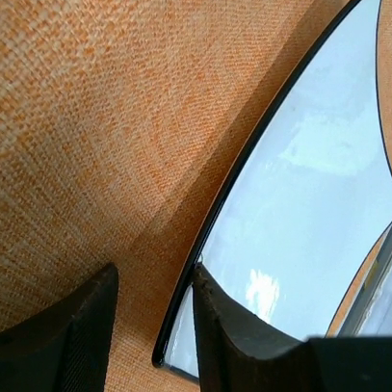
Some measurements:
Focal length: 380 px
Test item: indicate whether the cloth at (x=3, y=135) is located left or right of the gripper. left
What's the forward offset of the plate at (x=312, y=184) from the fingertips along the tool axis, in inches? 3
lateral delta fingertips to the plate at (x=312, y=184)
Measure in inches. right: 4
